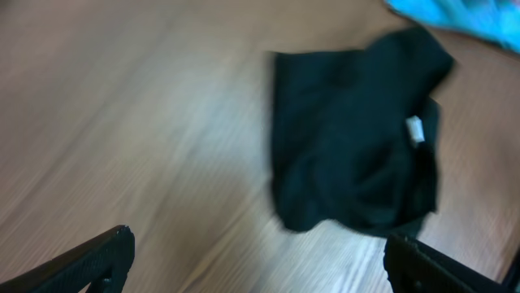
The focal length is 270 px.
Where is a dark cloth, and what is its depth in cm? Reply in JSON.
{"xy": [354, 177], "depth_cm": 32.0}
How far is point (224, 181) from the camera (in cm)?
33.4
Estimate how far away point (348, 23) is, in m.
0.369
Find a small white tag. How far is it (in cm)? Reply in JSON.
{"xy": [414, 123], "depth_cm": 32.7}
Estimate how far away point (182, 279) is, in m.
0.320
